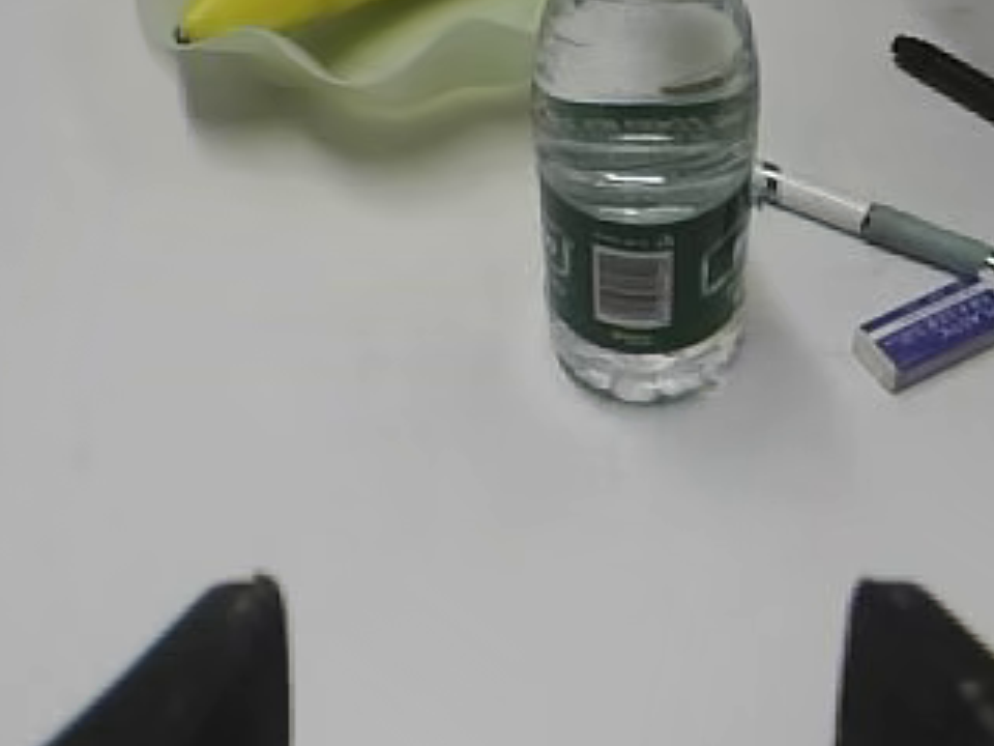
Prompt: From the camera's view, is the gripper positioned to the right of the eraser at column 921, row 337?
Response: No.

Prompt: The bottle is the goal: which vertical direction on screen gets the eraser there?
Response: Up.

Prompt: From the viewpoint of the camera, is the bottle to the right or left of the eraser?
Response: Left.

